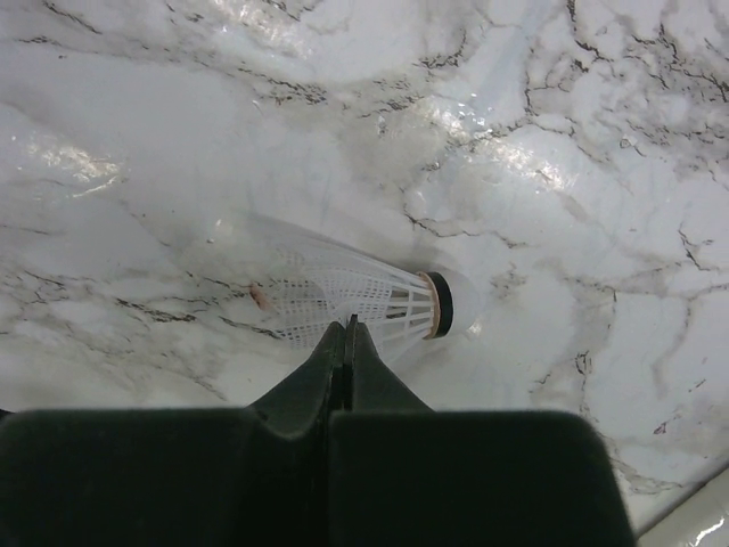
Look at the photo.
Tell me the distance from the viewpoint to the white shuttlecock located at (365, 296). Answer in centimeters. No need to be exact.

around 18 cm

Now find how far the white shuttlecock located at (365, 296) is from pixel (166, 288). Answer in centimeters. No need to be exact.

around 8 cm

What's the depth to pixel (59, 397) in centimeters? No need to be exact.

around 19 cm

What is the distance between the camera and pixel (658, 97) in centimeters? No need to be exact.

around 18 cm

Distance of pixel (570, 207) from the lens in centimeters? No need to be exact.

around 19 cm

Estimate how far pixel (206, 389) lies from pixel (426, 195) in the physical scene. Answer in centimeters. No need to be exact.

around 12 cm

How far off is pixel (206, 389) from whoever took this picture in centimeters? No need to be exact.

around 19 cm

